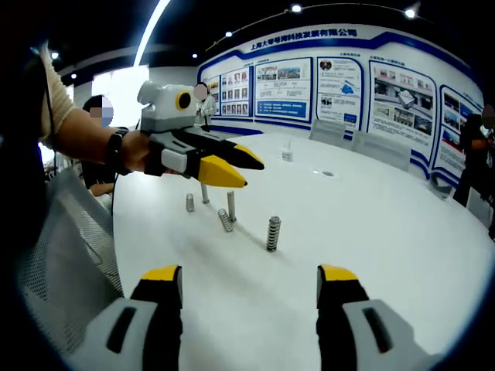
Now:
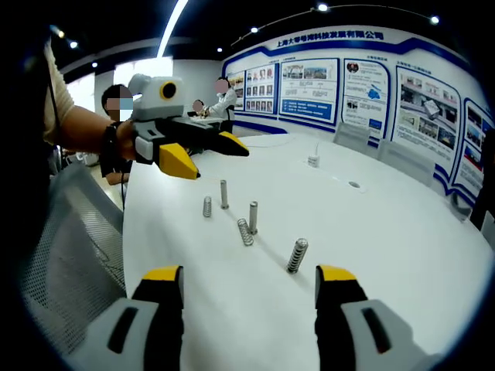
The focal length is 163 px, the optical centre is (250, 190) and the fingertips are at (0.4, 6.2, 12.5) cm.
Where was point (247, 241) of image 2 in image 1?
[228, 228]
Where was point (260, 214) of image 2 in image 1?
[237, 202]
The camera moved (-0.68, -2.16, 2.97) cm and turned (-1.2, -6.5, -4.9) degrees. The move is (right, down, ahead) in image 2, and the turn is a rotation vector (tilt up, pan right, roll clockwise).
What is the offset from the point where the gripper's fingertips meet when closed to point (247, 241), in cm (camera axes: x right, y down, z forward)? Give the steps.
Match in image 1: (228, 228)
Lens distortion: small
With the camera's turn undone = (228, 228) rotated by (1.2, 6.5, 4.9) degrees = (244, 223)
Parallax in y = 223 − 241 = -18 px
Pixels from centre = 223 − 190 = 33 px
Depth = (focal length × move down − pixels from centre × move ahead) / parallax = (163 × (-2.16) − 33 × 2.97) / (-18) = (-352.08 − 98.01) / (-18) = -450.09 / (-18) = 25.0 cm
Right of the camera ≈ -0.4 cm
Down from the camera ≈ 8.0 cm
From the fingertips = (right, down, depth) − fingertips = (-0.4, 8.0, 25.0) − (0.4, 6.2, 12.5) = (-0.8, 1.8, 12.5) cm
Would closing now pinch that exact spot? no
